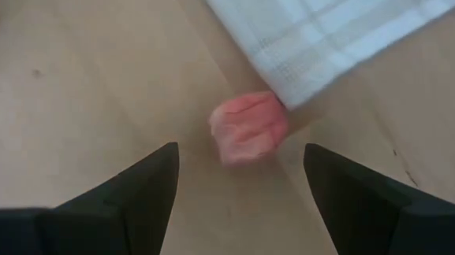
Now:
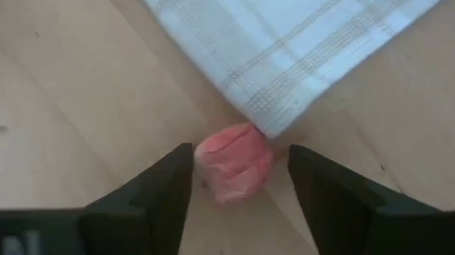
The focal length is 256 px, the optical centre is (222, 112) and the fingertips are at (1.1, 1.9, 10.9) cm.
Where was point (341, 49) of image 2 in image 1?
[373, 29]
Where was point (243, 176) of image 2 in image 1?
[255, 139]
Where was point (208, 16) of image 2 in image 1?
out of view
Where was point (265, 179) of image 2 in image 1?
[277, 145]
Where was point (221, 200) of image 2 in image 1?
[234, 159]
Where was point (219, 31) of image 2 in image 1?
out of view
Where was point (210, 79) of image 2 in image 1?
[239, 44]
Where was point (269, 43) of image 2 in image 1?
[302, 16]
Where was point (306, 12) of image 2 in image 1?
out of view
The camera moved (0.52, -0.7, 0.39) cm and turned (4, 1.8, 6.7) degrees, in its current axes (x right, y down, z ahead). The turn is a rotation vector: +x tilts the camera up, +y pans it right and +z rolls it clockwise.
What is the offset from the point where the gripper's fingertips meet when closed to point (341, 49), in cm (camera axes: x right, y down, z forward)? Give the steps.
Same point in image 1: (373, 29)
Lens distortion: small, but the shift is too small to rely on once the turn is undone
Depth ≈ 9.2 cm
Right of the camera = (x - centre x) × depth / focal length = (341 - 222) × 9.2 / 256 = 4.3 cm
Down from the camera = (y - centre y) × depth / focal length = (49 - 112) × 9.2 / 256 = -2.3 cm
Offset = (right, down, depth) - fingertips = (4.3, -2.3, 9.2) - (1.1, 1.9, 10.9) = (3.2, -4.2, -1.7) cm
Between the fingers? no
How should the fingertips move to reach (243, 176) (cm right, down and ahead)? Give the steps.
Same point in image 1: (255, 139)
Lens distortion: small
With the camera's turn undone = (255, 139) rotated by (-4, -1.8, -6.7) degrees = (251, 153)
Parallax in y = 153 - 176 = -23 px
Pixels from centre = 153 - 112 = 41 px
Depth = (focal length × move down - pixels from centre × move ahead) / parallax = (256 × (-0.7) - 41 × 0.39) / (-23) = (-179.2 - 15.99) / (-23) = -195.19 / (-23) = 8.5 cm
Right of the camera = (x - centre x) × depth / focal length = (243 - 222) × 8.5 / 256 = 0.7 cm
Down from the camera = (y - centre y) × depth / focal length = (176 - 112) × 8.5 / 256 = 2.1 cm
Offset = (right, down, depth) - fingertips = (0.7, 2.1, 8.5) - (1.1, 1.9, 10.9) = (-0.4, 0.2, -2.4) cm
Between the fingers? yes
